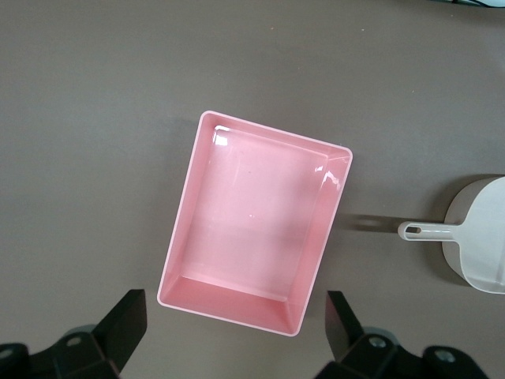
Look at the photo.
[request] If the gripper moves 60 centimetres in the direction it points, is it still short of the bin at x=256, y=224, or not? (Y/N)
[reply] N
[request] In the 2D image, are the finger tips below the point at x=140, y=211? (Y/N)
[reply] Y
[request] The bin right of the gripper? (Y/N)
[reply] Y
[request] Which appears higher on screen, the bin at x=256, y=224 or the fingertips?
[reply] the bin at x=256, y=224
